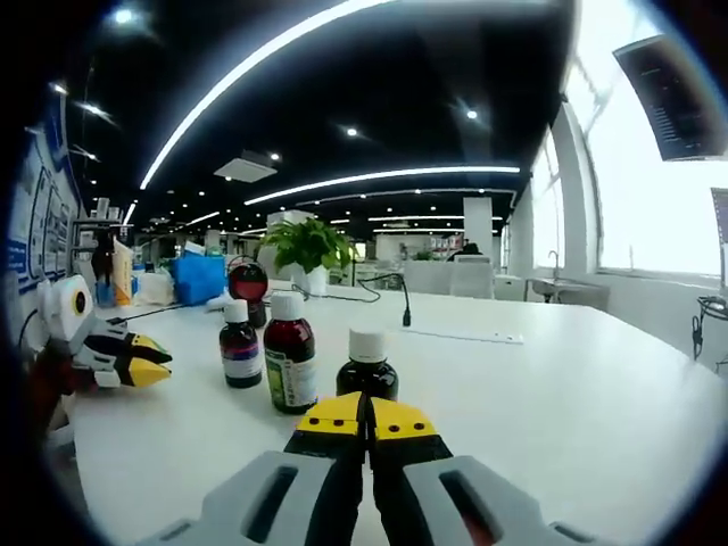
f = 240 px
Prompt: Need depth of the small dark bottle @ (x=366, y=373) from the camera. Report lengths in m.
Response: 0.161 m

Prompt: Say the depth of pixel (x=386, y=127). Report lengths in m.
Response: 2.867 m

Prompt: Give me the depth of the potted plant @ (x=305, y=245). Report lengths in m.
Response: 0.888 m

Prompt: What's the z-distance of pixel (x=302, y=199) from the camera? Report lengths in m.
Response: 5.113 m

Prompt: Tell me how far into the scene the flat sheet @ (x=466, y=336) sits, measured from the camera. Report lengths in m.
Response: 0.459 m

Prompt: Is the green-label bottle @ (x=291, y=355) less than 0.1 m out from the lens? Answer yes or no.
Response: no

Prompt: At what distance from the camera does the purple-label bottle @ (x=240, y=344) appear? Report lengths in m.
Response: 0.229 m

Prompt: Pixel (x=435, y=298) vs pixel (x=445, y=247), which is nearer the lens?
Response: pixel (x=435, y=298)

